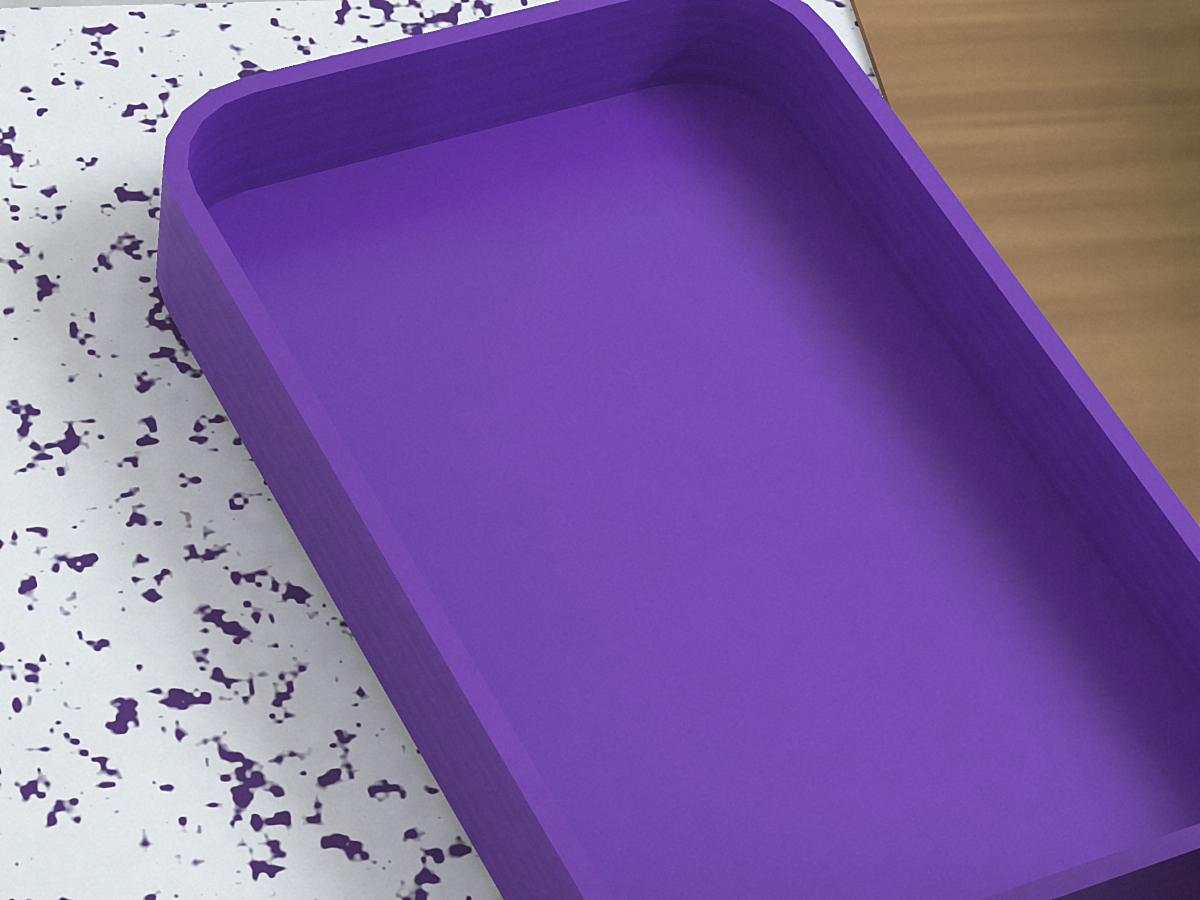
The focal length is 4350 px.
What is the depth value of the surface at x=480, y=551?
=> 70.6 cm.
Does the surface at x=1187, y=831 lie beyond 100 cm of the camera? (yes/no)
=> No.
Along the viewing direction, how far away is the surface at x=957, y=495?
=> 72.7 cm.
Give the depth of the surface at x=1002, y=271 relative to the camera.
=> 73.1 cm.
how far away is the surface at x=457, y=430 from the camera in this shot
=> 72.3 cm.
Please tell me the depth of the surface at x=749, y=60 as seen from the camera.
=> 78.1 cm.
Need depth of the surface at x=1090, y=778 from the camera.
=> 69.0 cm.
